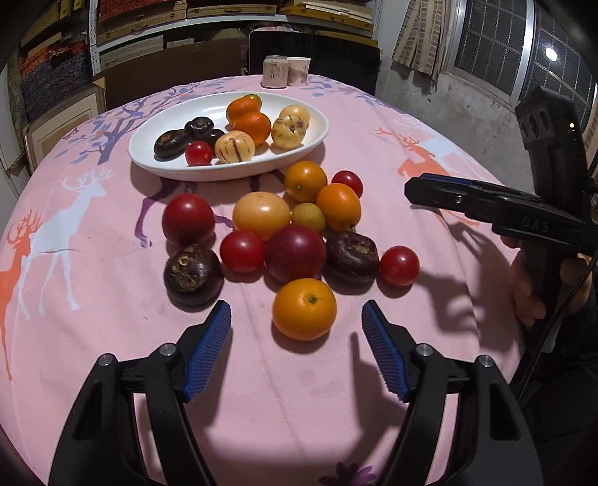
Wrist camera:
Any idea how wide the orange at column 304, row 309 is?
about 0.033 meters

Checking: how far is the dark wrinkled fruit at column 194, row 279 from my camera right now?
about 0.126 meters

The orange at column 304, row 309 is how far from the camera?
about 0.109 meters

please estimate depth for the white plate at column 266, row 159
about 0.184 meters

